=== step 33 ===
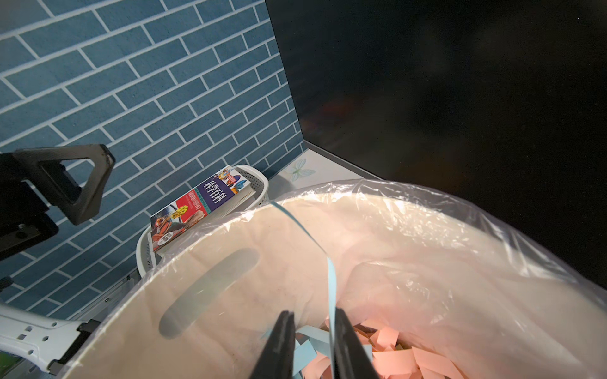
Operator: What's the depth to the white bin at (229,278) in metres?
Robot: The depth is 0.188 metres.
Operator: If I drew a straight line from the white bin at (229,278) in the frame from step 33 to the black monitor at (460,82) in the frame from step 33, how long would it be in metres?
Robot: About 0.241 metres, straight-line.
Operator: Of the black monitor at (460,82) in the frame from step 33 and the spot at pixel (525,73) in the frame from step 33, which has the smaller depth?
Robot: The spot at pixel (525,73) in the frame from step 33.
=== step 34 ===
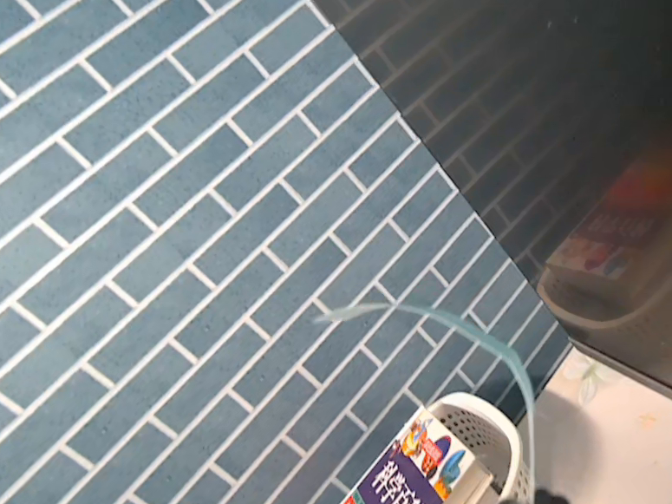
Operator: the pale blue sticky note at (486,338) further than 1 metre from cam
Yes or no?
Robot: No.
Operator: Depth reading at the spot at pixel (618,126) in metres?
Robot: Depth: 0.187 metres.
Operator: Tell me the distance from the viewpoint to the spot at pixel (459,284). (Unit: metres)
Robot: Looks like 0.790 metres.
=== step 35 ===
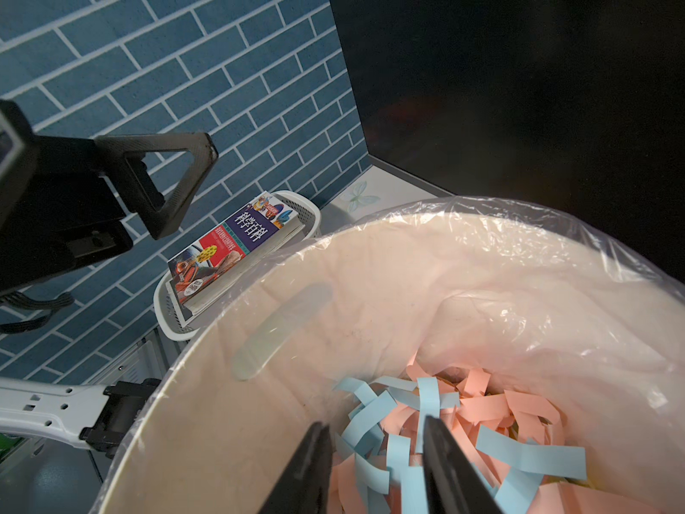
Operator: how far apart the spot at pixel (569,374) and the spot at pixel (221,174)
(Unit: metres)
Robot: Looks like 0.679 metres.
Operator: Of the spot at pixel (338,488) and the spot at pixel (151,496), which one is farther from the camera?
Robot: Probably the spot at pixel (338,488).
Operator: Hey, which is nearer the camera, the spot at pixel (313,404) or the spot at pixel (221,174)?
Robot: The spot at pixel (313,404) is the nearer one.
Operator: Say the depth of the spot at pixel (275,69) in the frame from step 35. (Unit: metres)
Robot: Estimated at 0.642 metres.
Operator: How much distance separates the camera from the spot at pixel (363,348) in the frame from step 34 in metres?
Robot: 0.769 metres from the camera.
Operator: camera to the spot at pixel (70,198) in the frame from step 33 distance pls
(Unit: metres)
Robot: Maybe 0.172 metres.
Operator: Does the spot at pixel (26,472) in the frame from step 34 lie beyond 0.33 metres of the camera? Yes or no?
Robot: Yes.
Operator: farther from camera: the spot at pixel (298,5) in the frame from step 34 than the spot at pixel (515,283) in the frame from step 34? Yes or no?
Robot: No.
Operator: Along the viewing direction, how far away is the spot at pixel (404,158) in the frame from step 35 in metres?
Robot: Its depth is about 0.378 metres.
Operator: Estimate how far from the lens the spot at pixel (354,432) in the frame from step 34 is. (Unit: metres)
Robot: The spot at pixel (354,432) in the frame from step 34 sits about 0.777 metres away.
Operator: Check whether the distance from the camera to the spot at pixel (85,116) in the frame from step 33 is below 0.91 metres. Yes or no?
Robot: Yes.
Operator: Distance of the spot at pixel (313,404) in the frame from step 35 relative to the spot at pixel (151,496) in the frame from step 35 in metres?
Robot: Best guess: 0.132 metres.
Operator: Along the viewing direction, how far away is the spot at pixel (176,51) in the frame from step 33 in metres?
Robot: It's 0.512 metres away.
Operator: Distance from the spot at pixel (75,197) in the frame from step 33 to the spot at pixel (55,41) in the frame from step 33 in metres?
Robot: That's roughly 0.447 metres.
